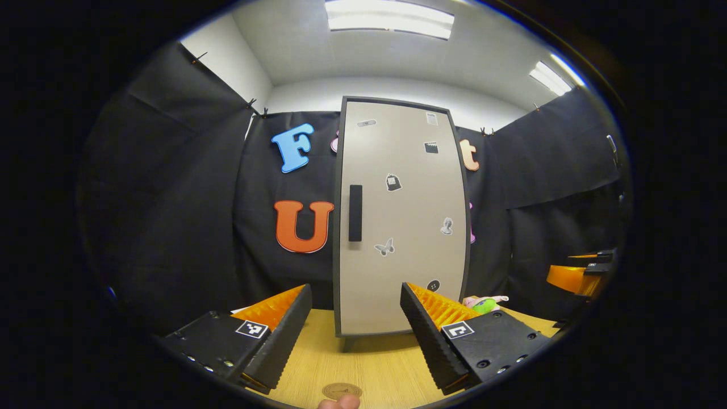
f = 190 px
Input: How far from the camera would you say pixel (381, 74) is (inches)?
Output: 56.3 in
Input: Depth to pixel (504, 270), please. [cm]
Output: 78.3 cm
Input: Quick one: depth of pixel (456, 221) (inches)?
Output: 18.1 in
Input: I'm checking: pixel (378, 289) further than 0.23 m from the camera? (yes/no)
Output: yes
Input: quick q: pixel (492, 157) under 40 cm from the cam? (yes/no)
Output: no
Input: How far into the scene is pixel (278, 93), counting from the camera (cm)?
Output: 144.3 cm
